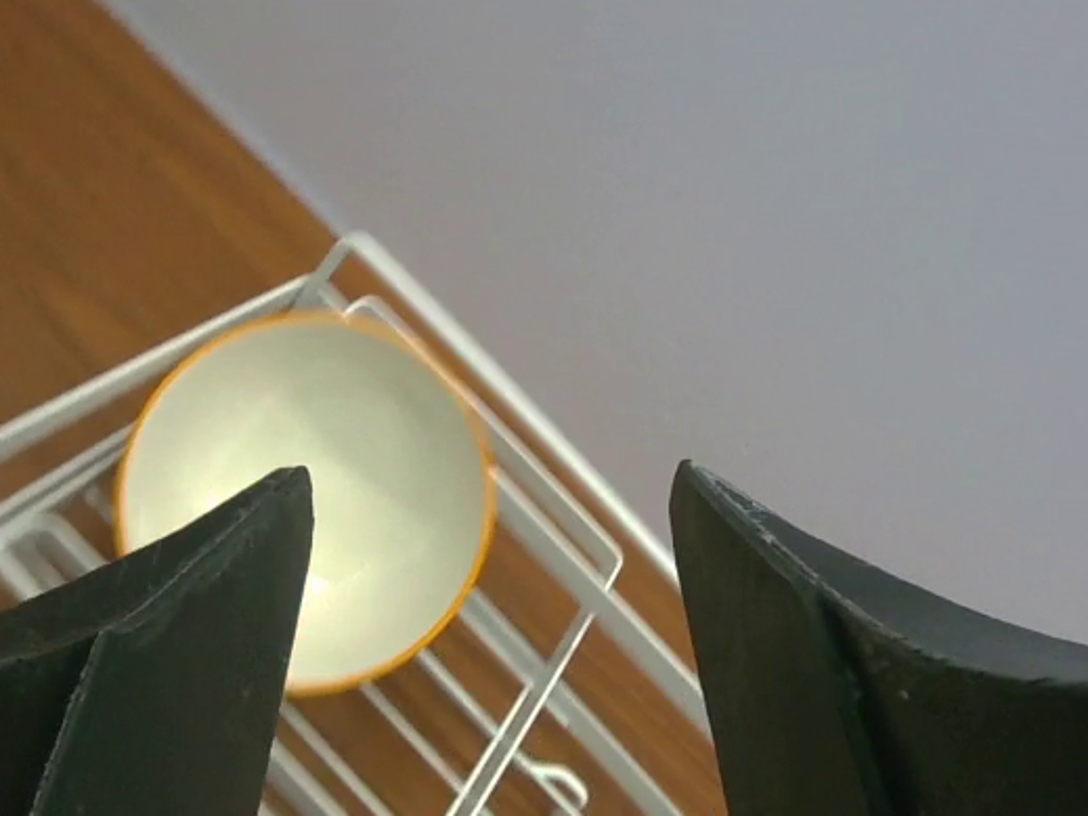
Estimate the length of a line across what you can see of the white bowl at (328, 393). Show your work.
True size ≈ 11.0 cm
Opposite edges: (174, 371), (457, 608)
Apparent size = √((457 − 174)² + (608 − 371)²) = 369 px
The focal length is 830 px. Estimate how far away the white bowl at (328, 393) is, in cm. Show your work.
Distance from the camera = focal length × true size / apparent size = 830 × 11.0 / 369 = 24.7 cm
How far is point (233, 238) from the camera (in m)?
0.429
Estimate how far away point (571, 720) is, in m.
0.362
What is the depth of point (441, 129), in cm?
42.9
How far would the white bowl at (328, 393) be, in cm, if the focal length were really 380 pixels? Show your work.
Distance from the camera = focal length × true size / apparent size = 380 × 11.0 / 369 = 11.3 cm
